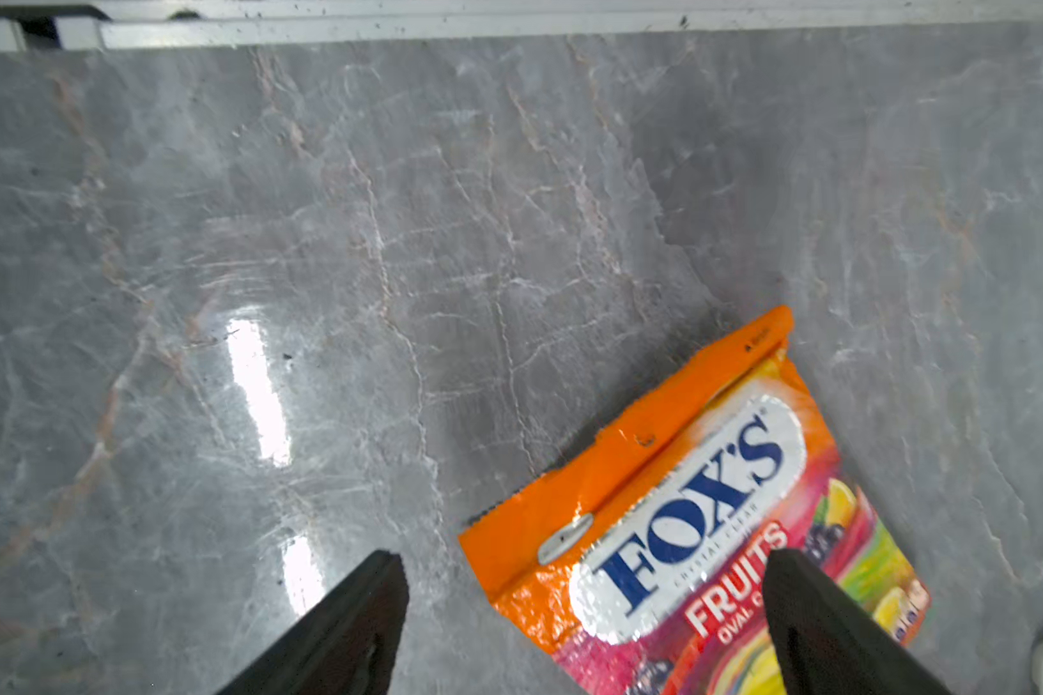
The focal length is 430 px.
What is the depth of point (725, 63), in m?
0.158
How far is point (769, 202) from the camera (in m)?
0.168
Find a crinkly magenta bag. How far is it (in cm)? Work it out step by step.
Location: (620, 558)
Endpoints: (567, 671), (838, 470)
Span in the image = sqrt((838 - 567)^2 + (671 - 470)^2) = 337 px
Real span ≈ 12.0 cm
Depth = focal length * real span / span in the image = 430 * 12.0 / 337 = 15.3 cm
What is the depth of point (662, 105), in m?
0.153
